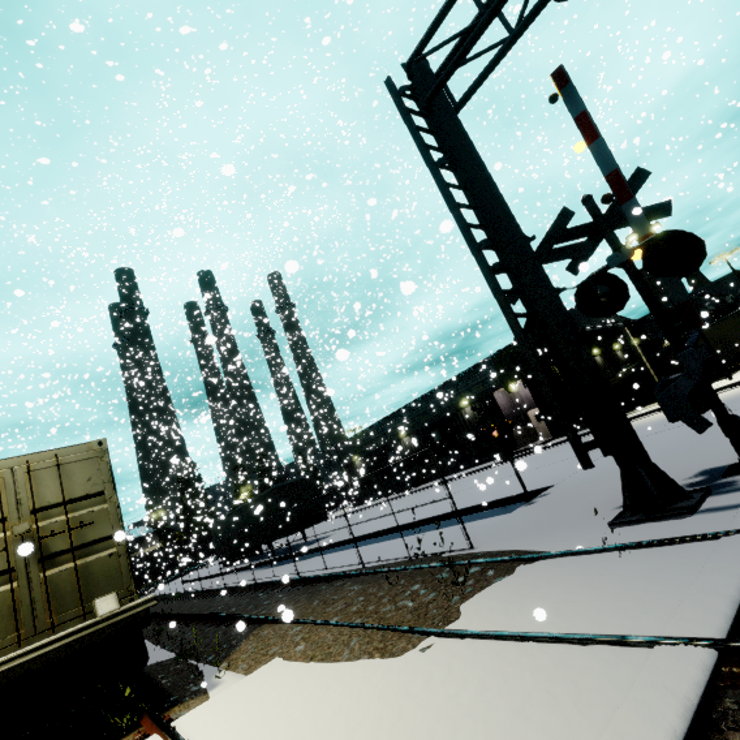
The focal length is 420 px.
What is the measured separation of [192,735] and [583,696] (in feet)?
13.7

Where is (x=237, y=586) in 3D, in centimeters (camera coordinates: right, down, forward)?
(-477, 783, 1485)

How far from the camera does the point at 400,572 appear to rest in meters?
8.06

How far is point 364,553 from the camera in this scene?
1440 centimetres

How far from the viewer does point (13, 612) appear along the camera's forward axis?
554cm

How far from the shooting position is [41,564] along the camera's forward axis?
5.92 meters

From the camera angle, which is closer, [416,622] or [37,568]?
[416,622]

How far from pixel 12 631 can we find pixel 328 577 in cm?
631

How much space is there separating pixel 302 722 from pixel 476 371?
34.0 metres

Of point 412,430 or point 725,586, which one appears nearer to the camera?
point 725,586

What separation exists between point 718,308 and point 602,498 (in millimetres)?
78422

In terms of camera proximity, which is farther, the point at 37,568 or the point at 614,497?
the point at 614,497

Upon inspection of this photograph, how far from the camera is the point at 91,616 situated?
596 centimetres

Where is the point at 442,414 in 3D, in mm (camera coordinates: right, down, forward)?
(6823, 4303, 39758)

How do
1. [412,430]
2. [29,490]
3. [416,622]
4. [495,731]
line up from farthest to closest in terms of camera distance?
[412,430], [29,490], [416,622], [495,731]

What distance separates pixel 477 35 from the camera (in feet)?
22.5

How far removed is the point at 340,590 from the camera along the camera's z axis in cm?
862

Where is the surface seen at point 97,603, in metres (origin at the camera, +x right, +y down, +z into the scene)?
(-3.97, 3.40, 5.92)

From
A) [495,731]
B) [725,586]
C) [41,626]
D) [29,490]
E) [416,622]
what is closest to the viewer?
[495,731]

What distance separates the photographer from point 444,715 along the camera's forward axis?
3.19 meters

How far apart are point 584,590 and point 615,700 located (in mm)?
1871

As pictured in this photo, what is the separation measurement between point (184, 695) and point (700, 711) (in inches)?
269

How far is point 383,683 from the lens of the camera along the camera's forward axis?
4.05 metres
